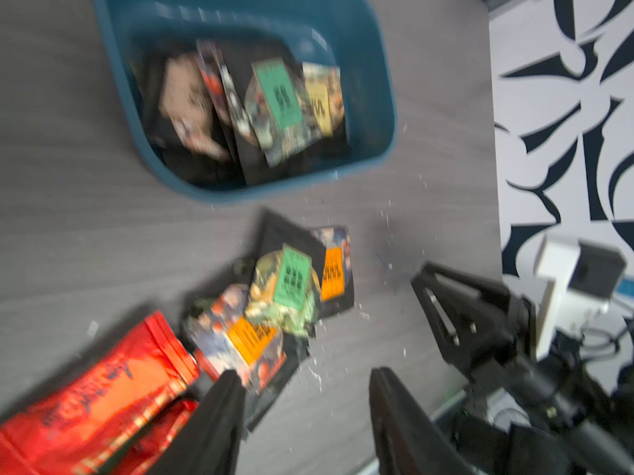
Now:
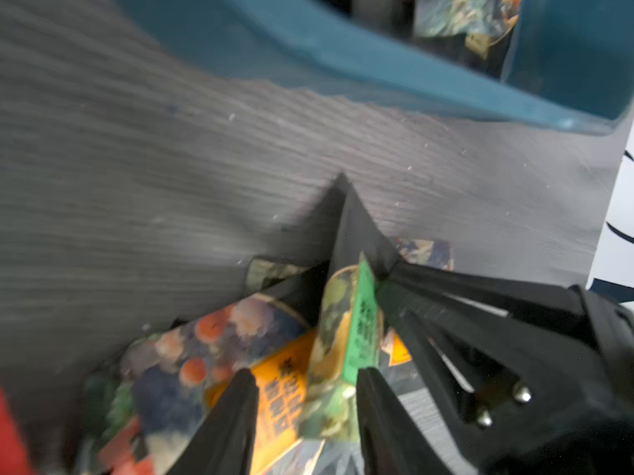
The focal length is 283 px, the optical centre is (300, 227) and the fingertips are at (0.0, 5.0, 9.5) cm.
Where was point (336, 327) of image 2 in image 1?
[267, 280]
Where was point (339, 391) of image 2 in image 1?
[275, 307]
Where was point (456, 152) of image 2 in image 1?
[334, 180]
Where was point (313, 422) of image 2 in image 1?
[255, 319]
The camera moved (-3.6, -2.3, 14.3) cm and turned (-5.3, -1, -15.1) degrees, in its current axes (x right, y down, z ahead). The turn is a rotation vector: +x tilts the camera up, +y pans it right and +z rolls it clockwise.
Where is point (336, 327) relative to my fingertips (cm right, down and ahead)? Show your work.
In image 1: (267, 280)
Lens distortion: small
With the camera's turn undone = (267, 280) rotated by (5.3, 1, 15.1) degrees = (263, 244)
Disparity in y = 244 - 327 = -83 px
Pixels from centre = 244 - 227 = 17 px
Depth = (focal length * move down - pixels from centre * move ahead) / disparity = (283 * (-2.3) - 17 * 14.3) / (-83) = (-650.9 - 243.1) / (-83) = -894 / (-83) = 10.8 cm
Right of the camera ≈ 1.4 cm
Down from the camera ≈ 3.6 cm
Offset = (right, down, depth) - fingertips = (1.4, 3.6, 10.8) - (0.0, 5.0, 9.5) = (1.4, -1.4, 1.3) cm
Between the fingers? no
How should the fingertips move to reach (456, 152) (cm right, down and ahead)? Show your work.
In image 1: (334, 180)
Lens distortion: small
With the camera's turn undone = (334, 180) rotated by (5.3, 1, 15.1) degrees = (354, 164)
Disparity in x = 354 - 456 = -102 px
Pixels from centre = 354 - 300 = 54 px
Depth = (focal length * move right - pixels from centre * move ahead) / disparity = (283 * (-3.6) - 54 * 14.3) / (-102) = (-1018.8 - 772.2) / (-102) = -1791 / (-102) = 17.6 cm
Right of the camera ≈ 9.8 cm
Down from the camera ≈ -4.4 cm
Offset = (right, down, depth) - fingertips = (9.8, -4.4, 17.6) - (0.0, 5.0, 9.5) = (9.8, -9.4, 8.1) cm
Between the fingers? no
